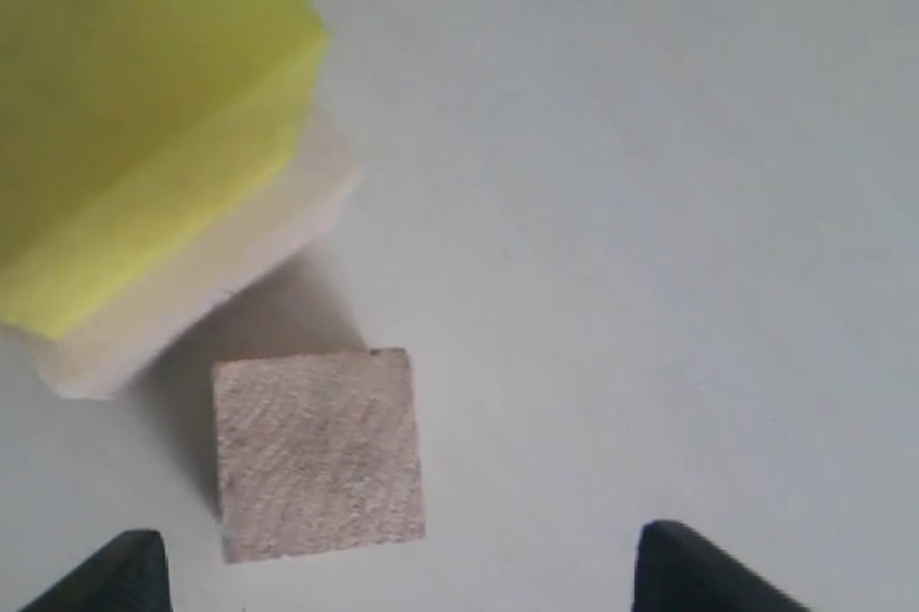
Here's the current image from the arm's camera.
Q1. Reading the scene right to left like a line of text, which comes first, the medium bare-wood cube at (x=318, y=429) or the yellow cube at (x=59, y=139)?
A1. the medium bare-wood cube

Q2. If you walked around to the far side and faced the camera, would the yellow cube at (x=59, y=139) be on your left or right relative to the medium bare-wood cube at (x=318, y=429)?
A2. right

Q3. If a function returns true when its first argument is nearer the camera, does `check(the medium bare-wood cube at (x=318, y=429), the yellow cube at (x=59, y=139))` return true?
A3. no

